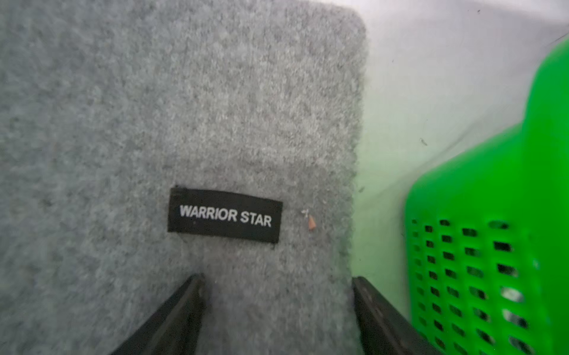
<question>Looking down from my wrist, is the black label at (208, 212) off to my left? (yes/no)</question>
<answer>Yes.</answer>
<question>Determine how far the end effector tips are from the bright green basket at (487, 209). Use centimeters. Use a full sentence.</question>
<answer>The bright green basket at (487, 209) sits 8.8 centimeters from the gripper's fingertips.</answer>
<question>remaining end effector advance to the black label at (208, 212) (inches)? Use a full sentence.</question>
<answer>The forward distance from the fingertips along the approach axis to the black label at (208, 212) is 0.7 inches.</answer>
